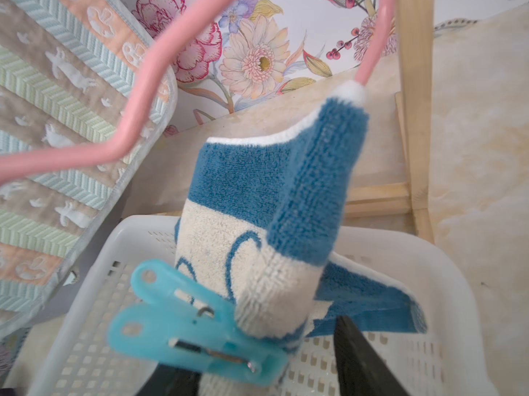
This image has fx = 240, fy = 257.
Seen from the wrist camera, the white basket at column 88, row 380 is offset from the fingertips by 19.8 cm left.
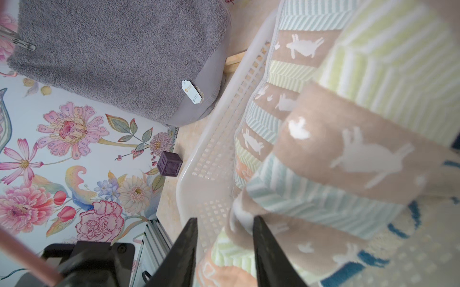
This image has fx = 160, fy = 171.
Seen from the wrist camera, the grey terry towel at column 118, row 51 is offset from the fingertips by 24.2 cm left.
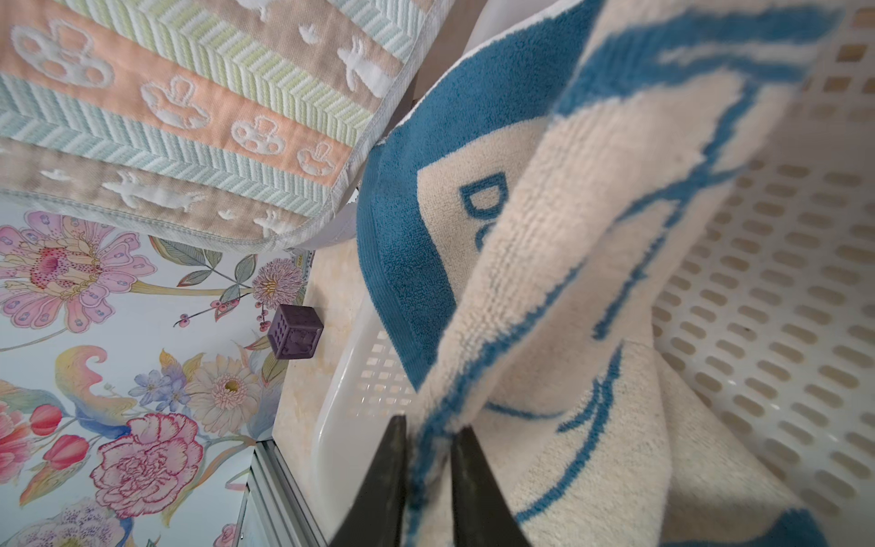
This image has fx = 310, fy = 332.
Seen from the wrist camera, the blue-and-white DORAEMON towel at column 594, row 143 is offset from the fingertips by 3.0 cm right.
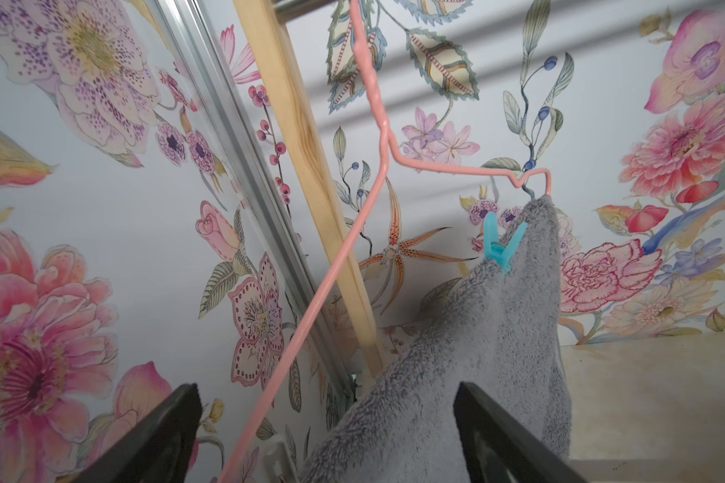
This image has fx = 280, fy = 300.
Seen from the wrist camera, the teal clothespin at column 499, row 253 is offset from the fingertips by 13.2 cm right.
